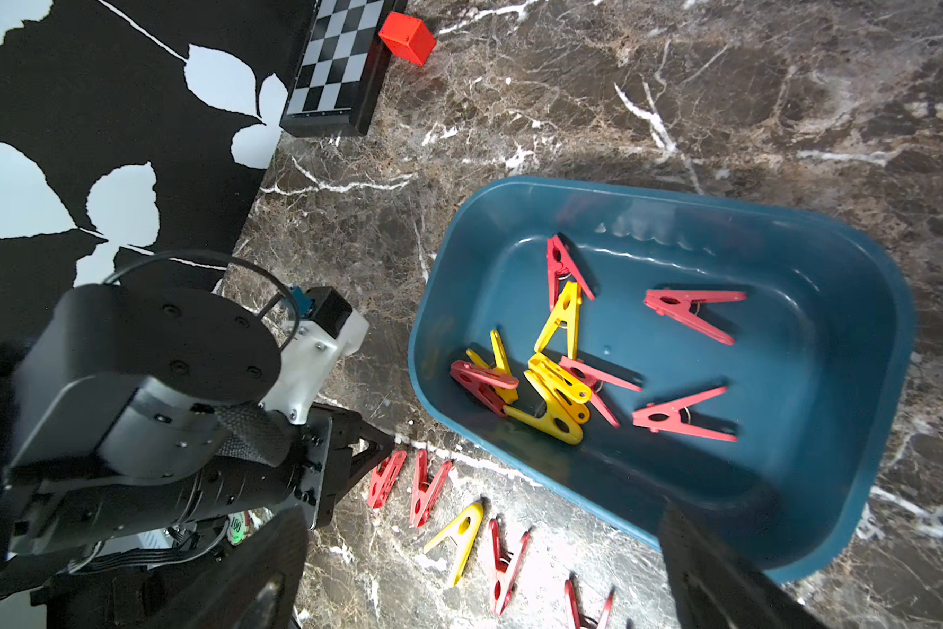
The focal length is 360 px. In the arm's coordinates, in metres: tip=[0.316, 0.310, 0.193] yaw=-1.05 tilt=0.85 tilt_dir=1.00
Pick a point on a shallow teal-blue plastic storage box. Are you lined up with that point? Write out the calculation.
Shallow teal-blue plastic storage box: at (812, 369)
Going straight down, the gripper lands at: (594, 465)
Gap right in the image ~ 0.122 m
Gap up in the image ~ 0.054 m
Image right, in the arm's axes = (cos(yaw), sin(yaw)) = (cos(-1.05), sin(-1.05)) = (0.498, -0.867)
Image up, in the arm's axes = (-sin(yaw), cos(yaw)) = (0.867, 0.498)
Move = gap right * image right + gap up * image up = 0.122 * (0.498, -0.867) + 0.054 * (0.867, 0.498) = (0.108, -0.079) m
Target = tip + move = (0.316, 0.310) + (0.108, -0.079) = (0.424, 0.231) m
Length of the move = sqrt(0.108**2 + (-0.079)**2) = 0.134 m
Lined up (within 0.02 m)? 0.134 >= 0.02, so no
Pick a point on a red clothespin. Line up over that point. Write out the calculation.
Red clothespin: at (671, 303)
Going straight down, the gripper lands at: (594, 465)
Gap right in the image ~ 0.055 m
Gap up in the image ~ 0.099 m
Image right, in the arm's axes = (cos(yaw), sin(yaw)) = (cos(-1.05), sin(-1.05)) = (0.498, -0.867)
Image up, in the arm's axes = (-sin(yaw), cos(yaw)) = (0.867, 0.498)
Move = gap right * image right + gap up * image up = 0.055 * (0.498, -0.867) + 0.099 * (0.867, 0.498) = (0.113, 0.002) m
Target = tip + move = (0.316, 0.310) + (0.113, 0.002) = (0.429, 0.312) m
Length of the move = sqrt(0.113**2 + 0.002**2) = 0.113 m
Lined up before moving (within 0.02 m)? 0.113 >= 0.02, so no
